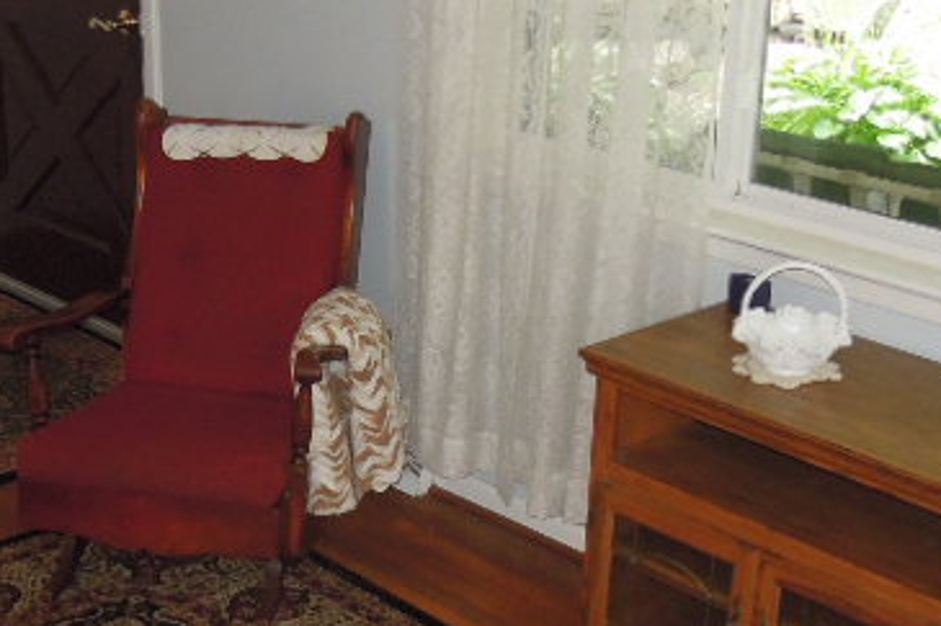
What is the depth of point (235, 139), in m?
3.631
